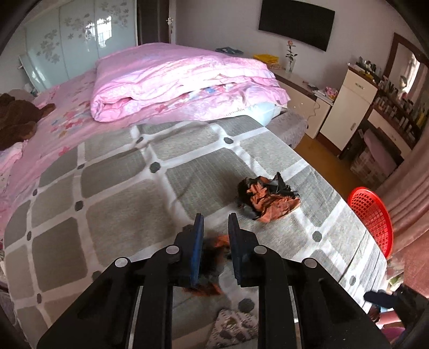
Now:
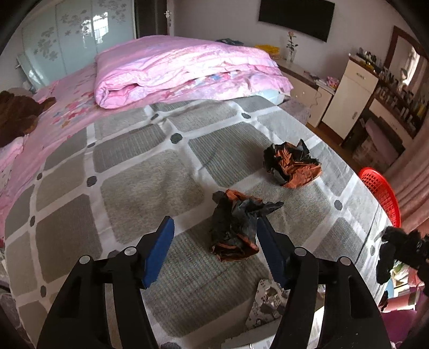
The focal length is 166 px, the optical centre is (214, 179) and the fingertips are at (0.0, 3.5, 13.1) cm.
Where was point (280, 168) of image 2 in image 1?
[252, 204]
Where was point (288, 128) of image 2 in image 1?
[272, 153]
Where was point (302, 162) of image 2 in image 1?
[278, 194]
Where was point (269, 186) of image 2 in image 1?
[241, 220]
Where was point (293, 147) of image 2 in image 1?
[268, 181]
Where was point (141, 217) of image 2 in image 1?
[119, 245]
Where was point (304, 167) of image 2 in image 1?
[281, 199]
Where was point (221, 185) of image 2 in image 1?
[193, 218]
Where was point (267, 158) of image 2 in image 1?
[240, 192]
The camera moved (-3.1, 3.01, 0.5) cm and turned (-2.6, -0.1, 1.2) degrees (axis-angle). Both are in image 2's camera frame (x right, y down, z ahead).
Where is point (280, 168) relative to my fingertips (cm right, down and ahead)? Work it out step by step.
In image 1: (252, 204)
Lens distortion: small
Corrected for the turn = (252, 204) rotated by (2.6, 0.1, -1.2) degrees = (253, 196)
Parallax in y = 196 - 168 = 28 px
Pixels from centre = 196 - 179 = 17 px
Depth = (focal length · move down - pixels from centre · move ahead) / parallax = (166 · 3.01 - 17 · 0.5) / 28 = (499.66 - 8.5) / 28 = 491.16 / 28 = 17.5 cm
Right of the camera ≈ 7.5 cm
Down from the camera ≈ -1.2 cm
Offset = (right, down, depth) - fingertips = (7.5, -1.2, 17.5) - (0.0, 3.5, 13.1) = (7.5, -4.7, 4.4) cm
Would closing now pinch that exact spot? no
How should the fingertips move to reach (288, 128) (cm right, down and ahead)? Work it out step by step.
In image 1: (272, 153)
Lens distortion: too large to triangulate
Depth by eye ≈ 25.6 cm
Right of the camera ≈ 12.7 cm
Down from the camera ≈ -8.6 cm
Offset = (right, down, depth) - fingertips = (12.7, -8.6, 25.6) - (0.0, 3.5, 13.1) = (12.7, -12.1, 12.5) cm
Would closing now pinch that exact spot? no
